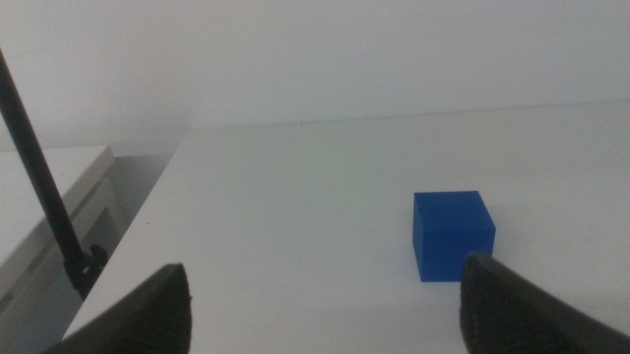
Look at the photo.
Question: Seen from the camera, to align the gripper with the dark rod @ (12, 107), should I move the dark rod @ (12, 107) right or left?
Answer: Right.

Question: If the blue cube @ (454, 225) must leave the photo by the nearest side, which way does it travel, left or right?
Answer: Right.

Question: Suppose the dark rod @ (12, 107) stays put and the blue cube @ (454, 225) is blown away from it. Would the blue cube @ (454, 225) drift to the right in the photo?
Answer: Yes.

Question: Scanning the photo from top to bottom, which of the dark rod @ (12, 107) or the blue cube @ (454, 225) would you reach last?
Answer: The blue cube.

